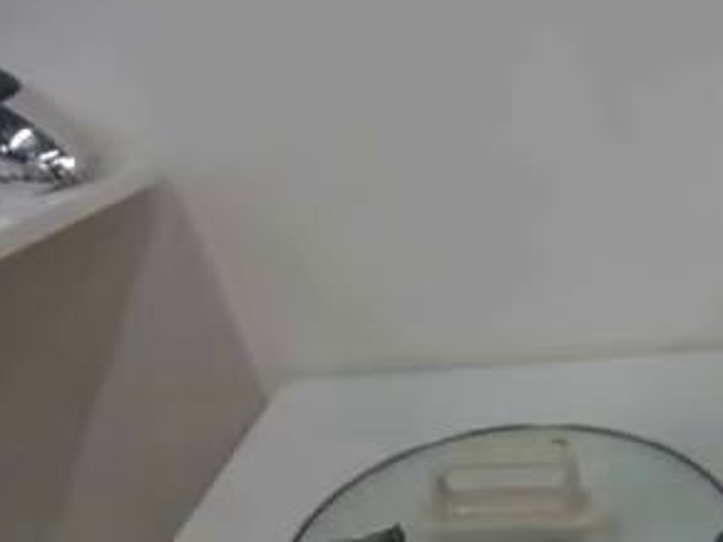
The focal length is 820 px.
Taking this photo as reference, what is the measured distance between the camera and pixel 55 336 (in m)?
0.815

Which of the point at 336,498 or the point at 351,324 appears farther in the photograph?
the point at 351,324

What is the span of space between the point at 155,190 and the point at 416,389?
274 millimetres

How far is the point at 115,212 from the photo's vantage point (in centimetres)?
75.7

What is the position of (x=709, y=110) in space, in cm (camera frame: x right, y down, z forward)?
(26.9, -12.6, 60.8)

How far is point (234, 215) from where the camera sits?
2.409 feet

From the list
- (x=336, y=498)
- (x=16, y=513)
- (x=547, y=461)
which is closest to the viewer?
(x=547, y=461)

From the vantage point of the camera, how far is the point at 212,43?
27.11 inches

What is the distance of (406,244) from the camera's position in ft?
2.320

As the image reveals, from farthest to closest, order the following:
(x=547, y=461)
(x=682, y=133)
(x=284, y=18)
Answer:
(x=284, y=18), (x=682, y=133), (x=547, y=461)

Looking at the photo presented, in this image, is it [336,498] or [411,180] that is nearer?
[336,498]

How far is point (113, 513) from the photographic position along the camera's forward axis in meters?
0.878

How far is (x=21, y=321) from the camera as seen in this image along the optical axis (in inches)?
32.15

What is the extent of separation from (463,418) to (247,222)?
0.252 metres

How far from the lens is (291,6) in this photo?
66.4 cm

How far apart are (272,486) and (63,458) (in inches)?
13.67

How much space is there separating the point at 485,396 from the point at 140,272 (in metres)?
0.325

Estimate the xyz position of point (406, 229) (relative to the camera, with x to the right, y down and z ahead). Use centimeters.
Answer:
(4.0, -3.4, 70.2)

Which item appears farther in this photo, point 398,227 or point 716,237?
point 398,227

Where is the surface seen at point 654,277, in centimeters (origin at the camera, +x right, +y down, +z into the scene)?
(24.6, 0.4, 66.2)

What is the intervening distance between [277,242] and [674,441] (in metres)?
0.374

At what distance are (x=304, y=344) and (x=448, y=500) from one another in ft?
1.021

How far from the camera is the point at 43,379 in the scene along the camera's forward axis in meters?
0.835
